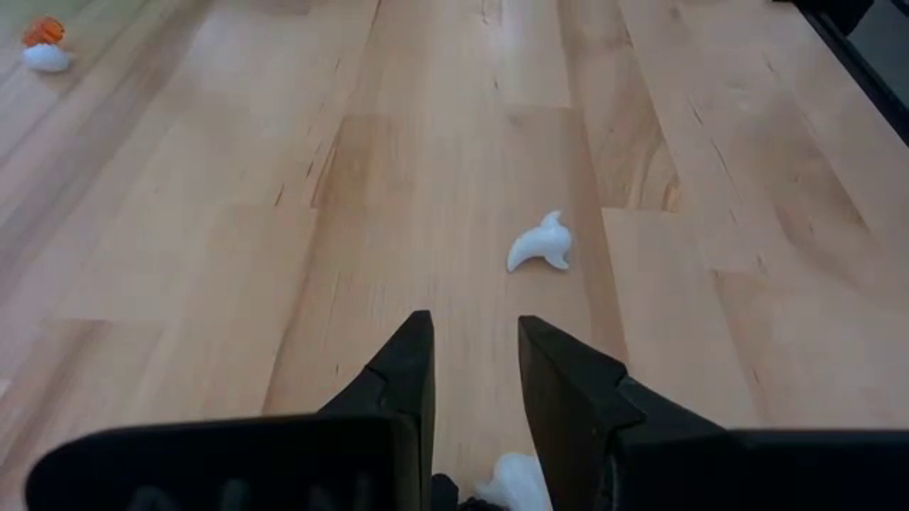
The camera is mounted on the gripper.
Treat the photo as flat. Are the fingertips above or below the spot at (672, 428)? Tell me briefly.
The fingertips appear above the spot at (672, 428) in the photo.
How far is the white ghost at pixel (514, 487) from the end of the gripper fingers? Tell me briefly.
Around 66mm, I'd say.
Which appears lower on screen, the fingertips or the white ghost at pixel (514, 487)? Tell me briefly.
The white ghost at pixel (514, 487) is lower in the photo.
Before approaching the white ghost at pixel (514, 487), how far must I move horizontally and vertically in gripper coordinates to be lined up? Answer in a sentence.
It's 8mm to the right and 63mm down in the gripper's frame.
